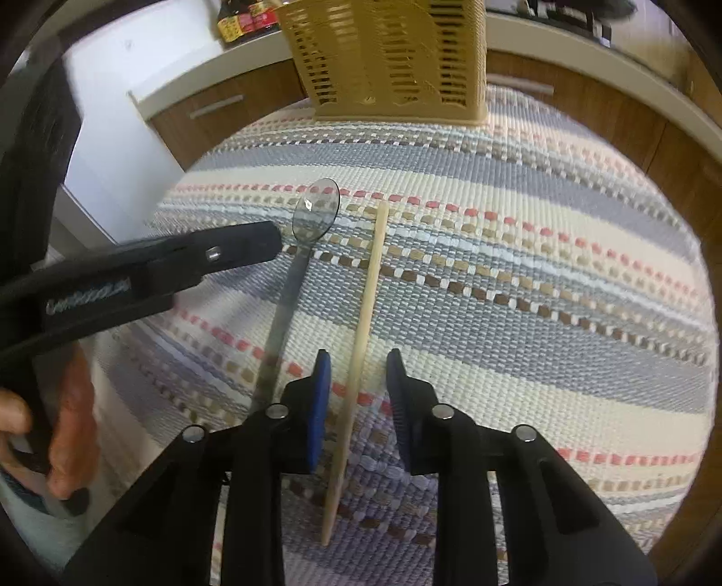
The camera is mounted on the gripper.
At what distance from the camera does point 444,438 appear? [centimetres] ~7.0 cm
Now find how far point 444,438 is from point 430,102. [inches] ~10.3 in
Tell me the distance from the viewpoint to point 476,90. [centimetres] ~17.8 cm
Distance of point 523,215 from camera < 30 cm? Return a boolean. true
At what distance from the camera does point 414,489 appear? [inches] ~4.0 in
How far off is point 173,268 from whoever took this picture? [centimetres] ~10.2 cm
